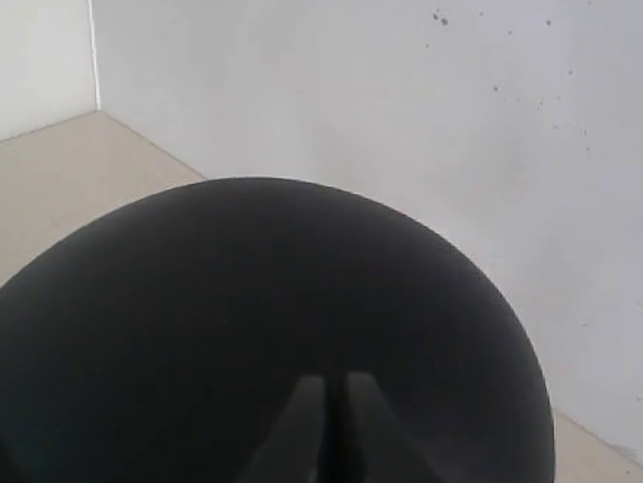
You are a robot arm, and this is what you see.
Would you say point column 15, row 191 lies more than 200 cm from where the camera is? No.
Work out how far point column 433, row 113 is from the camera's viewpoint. 65.0 cm.
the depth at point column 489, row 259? 68.0 cm.
